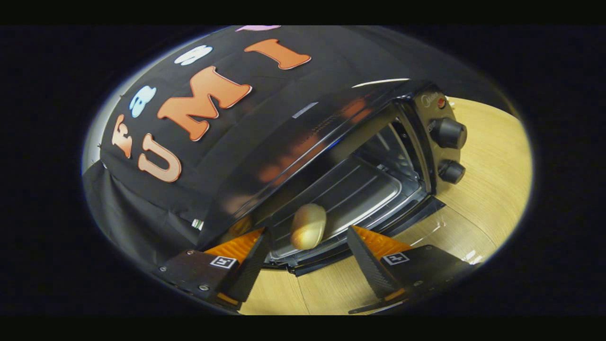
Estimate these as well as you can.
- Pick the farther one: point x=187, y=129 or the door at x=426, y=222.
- point x=187, y=129
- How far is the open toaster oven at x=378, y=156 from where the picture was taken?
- 18.5cm
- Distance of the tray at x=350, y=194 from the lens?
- 20.7cm
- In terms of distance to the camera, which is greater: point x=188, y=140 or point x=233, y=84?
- point x=188, y=140
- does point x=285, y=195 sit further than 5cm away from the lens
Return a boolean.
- true
